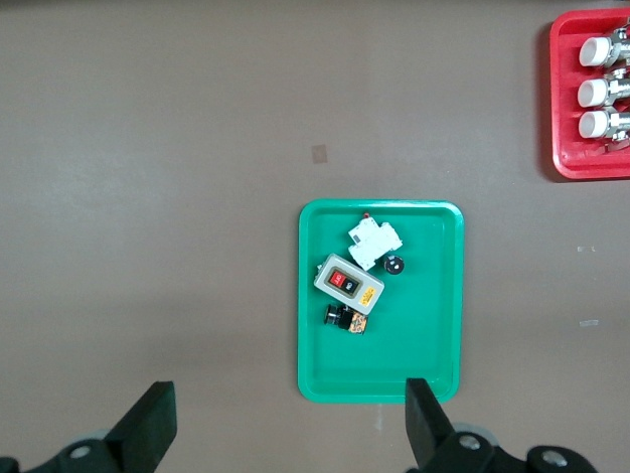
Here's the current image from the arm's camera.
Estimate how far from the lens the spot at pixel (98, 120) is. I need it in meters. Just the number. 0.642
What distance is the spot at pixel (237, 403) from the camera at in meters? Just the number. 0.660
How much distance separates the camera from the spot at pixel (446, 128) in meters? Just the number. 0.642
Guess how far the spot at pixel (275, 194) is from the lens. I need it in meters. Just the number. 0.647
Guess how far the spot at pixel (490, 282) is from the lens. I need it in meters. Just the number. 0.652
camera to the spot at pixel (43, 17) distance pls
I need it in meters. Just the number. 0.636
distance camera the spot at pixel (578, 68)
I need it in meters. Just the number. 0.636
